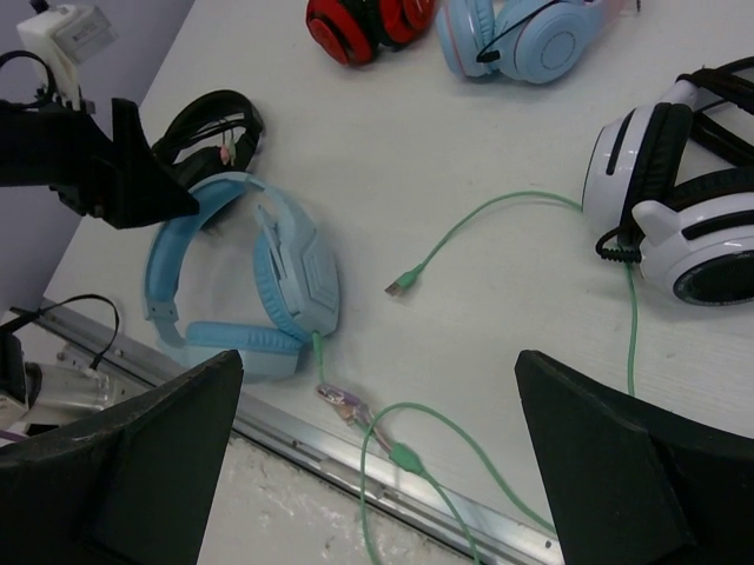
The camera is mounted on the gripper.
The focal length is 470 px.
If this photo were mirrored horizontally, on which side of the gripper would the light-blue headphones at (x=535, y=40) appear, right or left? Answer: left
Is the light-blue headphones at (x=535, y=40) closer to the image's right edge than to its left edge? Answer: yes
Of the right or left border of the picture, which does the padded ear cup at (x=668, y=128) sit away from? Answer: left
